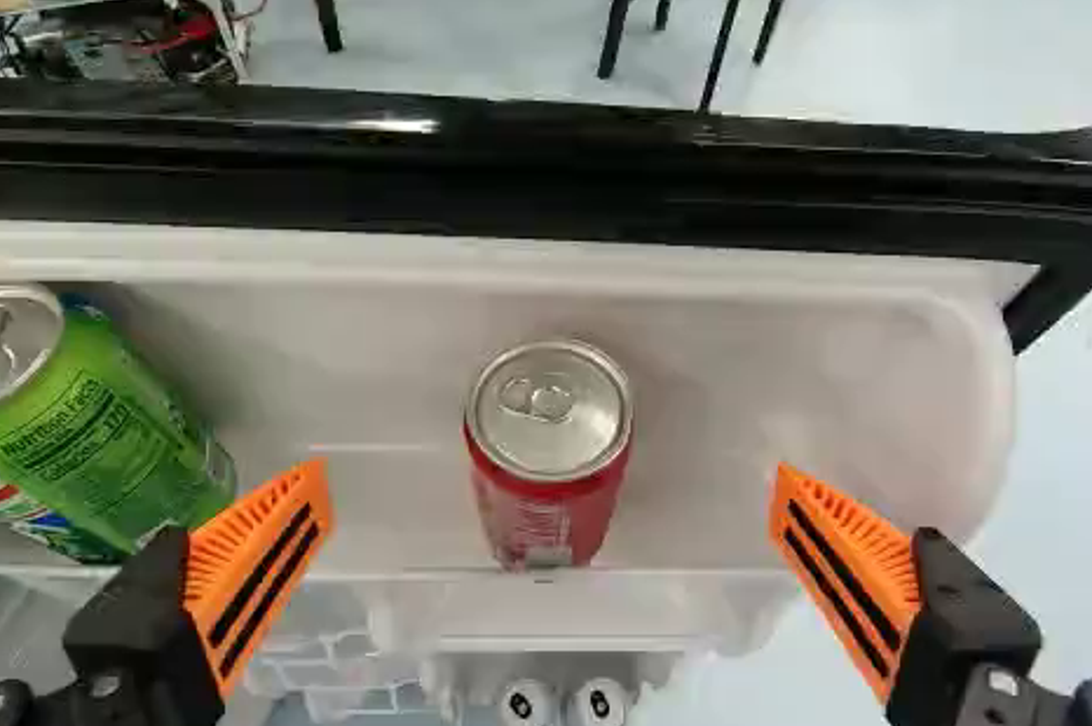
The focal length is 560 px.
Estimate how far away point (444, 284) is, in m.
0.165
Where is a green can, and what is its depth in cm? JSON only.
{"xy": [22, 378], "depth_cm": 15.3}
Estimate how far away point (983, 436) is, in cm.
16.6
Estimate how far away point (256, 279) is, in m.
0.161
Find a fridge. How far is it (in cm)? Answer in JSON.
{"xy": [819, 296], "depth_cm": 17.0}
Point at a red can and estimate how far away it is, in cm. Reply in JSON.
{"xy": [547, 429], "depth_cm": 17.4}
